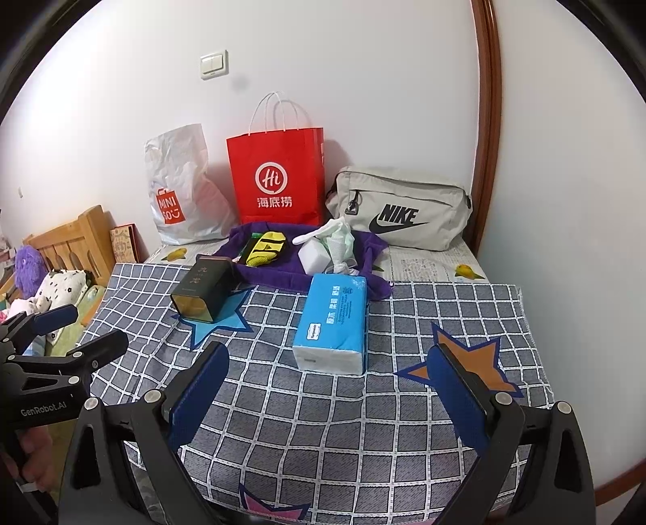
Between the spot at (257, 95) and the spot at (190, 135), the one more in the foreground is the spot at (190, 135).
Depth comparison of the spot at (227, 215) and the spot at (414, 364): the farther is the spot at (227, 215).
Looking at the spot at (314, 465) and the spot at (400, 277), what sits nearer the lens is the spot at (314, 465).
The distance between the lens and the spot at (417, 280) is 49.6 cm.
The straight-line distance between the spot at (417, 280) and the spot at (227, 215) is 52.3 cm.
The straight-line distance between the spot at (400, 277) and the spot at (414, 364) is 21.9 cm.
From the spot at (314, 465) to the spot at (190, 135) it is 68.5 cm.
